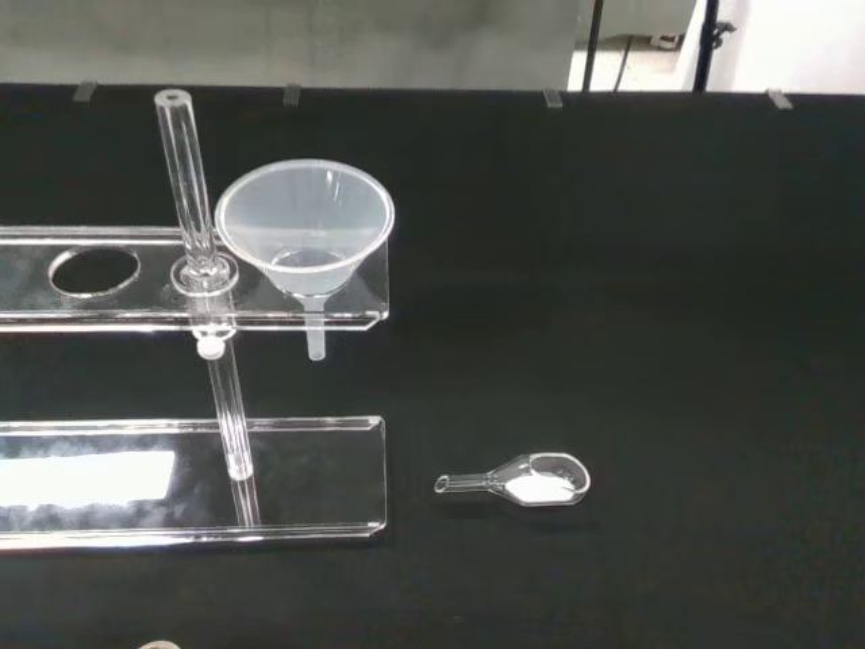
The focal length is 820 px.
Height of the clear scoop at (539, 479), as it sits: 0.8 inches
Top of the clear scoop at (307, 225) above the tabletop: 8.9 inches
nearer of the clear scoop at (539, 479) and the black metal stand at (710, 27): the clear scoop
